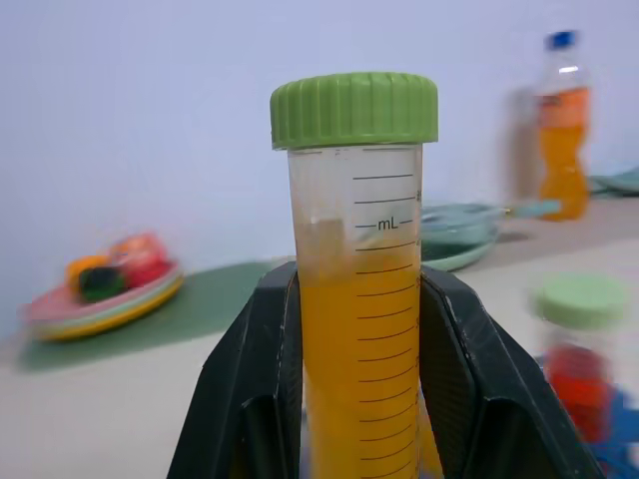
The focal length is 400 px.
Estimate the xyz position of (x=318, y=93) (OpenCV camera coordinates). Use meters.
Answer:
(-0.001, -0.026, 0.069)

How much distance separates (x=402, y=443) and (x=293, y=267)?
4.9 cm

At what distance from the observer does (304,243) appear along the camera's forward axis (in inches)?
3.28

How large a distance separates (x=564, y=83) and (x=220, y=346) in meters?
0.60

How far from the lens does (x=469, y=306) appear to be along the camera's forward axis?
0.242ft

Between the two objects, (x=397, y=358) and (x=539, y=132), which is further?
(x=539, y=132)

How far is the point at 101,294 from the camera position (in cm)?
47.9

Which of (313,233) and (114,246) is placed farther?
(114,246)

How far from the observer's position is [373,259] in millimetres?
77

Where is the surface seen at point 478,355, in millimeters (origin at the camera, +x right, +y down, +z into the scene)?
(25, 18, 63)

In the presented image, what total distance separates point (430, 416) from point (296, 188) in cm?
5.5

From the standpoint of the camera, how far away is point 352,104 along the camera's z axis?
0.07 metres

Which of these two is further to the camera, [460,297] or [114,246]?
[114,246]

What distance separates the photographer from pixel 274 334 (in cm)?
6.8

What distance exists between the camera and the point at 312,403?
0.09 m

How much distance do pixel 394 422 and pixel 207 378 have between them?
0.05 m

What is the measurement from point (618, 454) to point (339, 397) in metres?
0.17

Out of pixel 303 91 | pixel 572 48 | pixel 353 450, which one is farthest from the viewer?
pixel 572 48

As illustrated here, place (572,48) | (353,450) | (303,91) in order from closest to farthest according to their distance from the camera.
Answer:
(303,91)
(353,450)
(572,48)

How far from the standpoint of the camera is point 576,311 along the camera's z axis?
16.0cm

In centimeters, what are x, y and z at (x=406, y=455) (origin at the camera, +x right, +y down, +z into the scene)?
(2.1, 5.2, 9.4)

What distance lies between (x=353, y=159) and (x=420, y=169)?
0.02 metres

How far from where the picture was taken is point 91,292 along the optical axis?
0.48 meters
